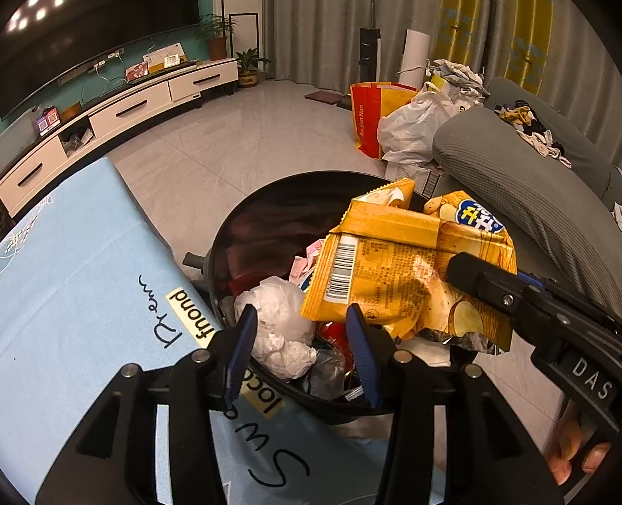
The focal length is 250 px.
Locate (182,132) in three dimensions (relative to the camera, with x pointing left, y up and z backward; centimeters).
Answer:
(76.2, 72.0, -120.1)

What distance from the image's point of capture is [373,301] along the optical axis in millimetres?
127

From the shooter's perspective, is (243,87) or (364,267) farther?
(243,87)

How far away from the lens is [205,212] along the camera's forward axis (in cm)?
78.5

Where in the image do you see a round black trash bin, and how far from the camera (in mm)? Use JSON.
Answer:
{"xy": [226, 239], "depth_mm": 180}

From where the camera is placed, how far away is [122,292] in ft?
0.48

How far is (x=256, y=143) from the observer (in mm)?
1093

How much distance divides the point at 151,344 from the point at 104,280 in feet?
0.27

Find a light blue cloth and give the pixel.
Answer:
(69,292)

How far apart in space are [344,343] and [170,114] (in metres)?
1.87

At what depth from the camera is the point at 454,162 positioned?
457mm

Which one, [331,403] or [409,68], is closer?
[331,403]

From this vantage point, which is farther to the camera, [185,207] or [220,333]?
[185,207]

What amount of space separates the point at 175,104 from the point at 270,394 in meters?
1.88

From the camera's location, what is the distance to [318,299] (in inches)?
5.33

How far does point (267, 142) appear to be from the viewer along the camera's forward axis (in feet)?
3.62

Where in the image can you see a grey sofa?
(550, 183)

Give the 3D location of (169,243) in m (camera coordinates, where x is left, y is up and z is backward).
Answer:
(0.454, 0.029, -0.695)

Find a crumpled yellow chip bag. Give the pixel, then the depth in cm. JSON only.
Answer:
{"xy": [393, 268], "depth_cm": 12.5}

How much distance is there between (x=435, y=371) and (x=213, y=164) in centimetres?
110.2

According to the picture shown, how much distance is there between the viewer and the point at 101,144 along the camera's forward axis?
3.397 feet
